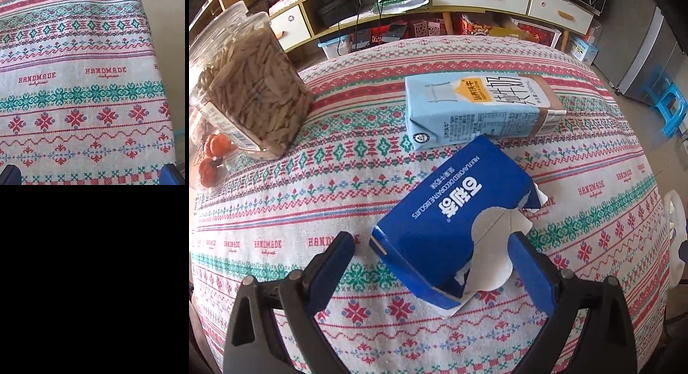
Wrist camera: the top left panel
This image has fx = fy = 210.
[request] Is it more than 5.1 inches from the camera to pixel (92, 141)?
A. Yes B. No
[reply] A
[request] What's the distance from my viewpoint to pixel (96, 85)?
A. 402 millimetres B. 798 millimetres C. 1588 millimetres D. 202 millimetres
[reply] D
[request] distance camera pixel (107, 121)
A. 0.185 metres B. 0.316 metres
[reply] A
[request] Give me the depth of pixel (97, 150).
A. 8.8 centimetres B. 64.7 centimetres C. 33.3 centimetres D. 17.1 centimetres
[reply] D
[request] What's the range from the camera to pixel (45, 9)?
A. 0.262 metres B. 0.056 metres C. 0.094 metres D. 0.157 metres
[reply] A
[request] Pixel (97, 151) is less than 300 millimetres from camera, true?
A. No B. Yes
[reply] B
